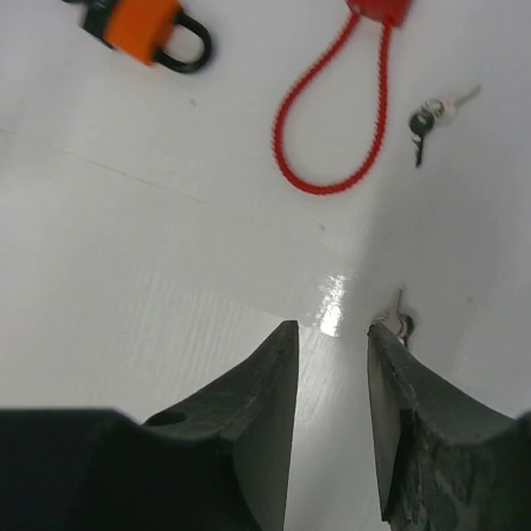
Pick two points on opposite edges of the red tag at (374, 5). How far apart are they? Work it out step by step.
Real size ≈ 3.4 cm
Endpoints: (348, 5), (408, 5)
Apparent size = 408 - 348 = 60 px
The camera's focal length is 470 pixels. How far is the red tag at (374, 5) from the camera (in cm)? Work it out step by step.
Depth = focal length × real size / apparent size = 470 × 3.4 / 60 = 26.6 cm
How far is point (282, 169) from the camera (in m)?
0.270
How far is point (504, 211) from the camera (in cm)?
26.4
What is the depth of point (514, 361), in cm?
26.4
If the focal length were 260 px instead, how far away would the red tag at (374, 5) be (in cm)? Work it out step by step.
Depth = focal length × real size / apparent size = 260 × 3.4 / 60 = 14.7 cm
